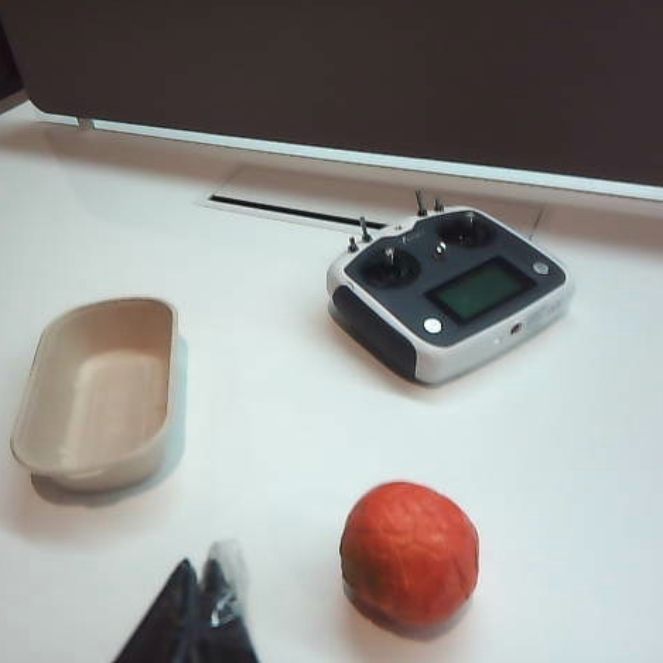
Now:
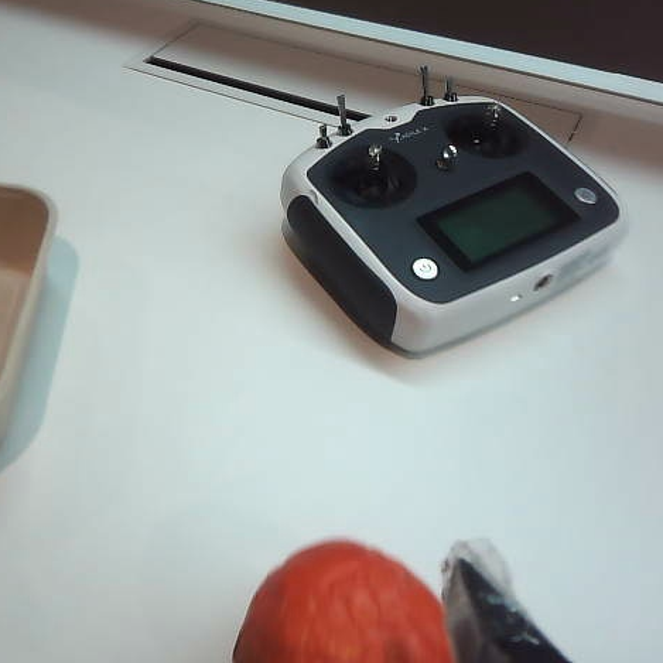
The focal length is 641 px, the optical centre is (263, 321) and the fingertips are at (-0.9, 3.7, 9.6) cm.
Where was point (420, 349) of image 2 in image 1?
[435, 381]
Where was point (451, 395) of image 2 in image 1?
[460, 410]
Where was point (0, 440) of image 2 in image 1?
[159, 462]
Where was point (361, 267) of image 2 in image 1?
[388, 329]
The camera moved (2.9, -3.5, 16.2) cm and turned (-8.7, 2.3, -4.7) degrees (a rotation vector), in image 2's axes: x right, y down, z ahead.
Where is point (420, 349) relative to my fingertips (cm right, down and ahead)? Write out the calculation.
In image 1: (435, 381)
Lens distortion: small
With the camera's turn undone = (435, 381) rotated by (8.7, -2.3, 4.7) degrees = (406, 296)
Parallax in y = 296 - 349 = -53 px
Pixels from centre = 296 - 321 = -25 px
Depth = (focal length * move down - pixels from centre * move ahead) / parallax = (641 * (-3.5) - (-25) * 16.2) / (-53) = (-2243.5 - (-405)) / (-53) = -1838.5 / (-53) = 34.7 cm
Right of the camera = (x - centre x) * depth / focal length = (420 - 263) * 34.7 / 641 = 8.5 cm
Down from the camera = (y - centre y) * depth / focal length = (349 - 321) * 34.7 / 641 = 1.5 cm
Offset = (right, down, depth) - fingertips = (8.5, 1.5, 34.7) - (-0.9, 3.7, 9.6) = (9.4, -2.2, 25.1) cm
Between the fingers? no
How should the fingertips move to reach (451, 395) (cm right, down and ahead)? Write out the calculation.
In image 1: (460, 410)
Lens distortion: small
With the camera's turn undone = (460, 410) rotated by (8.7, -2.3, 4.7) degrees = (426, 326)
Parallax in y = 326 - 395 = -69 px
Pixels from centre = 326 - 321 = 5 px
Depth = (focal length * move down - pixels from centre * move ahead) / parallax = (641 * (-3.5) - 5 * 16.2) / (-69) = (-2243.5 - 81) / (-69) = -2324.5 / (-69) = 33.7 cm
Right of the camera = (x - centre x) * depth / focal length = (451 - 263) * 33.7 / 641 = 9.9 cm
Down from the camera = (y - centre y) * depth / focal length = (395 - 321) * 33.7 / 641 = 3.9 cm
Offset = (right, down, depth) - fingertips = (9.9, 3.9, 33.7) - (-0.9, 3.7, 9.6) = (10.8, 0.2, 24.1) cm
Between the fingers? no
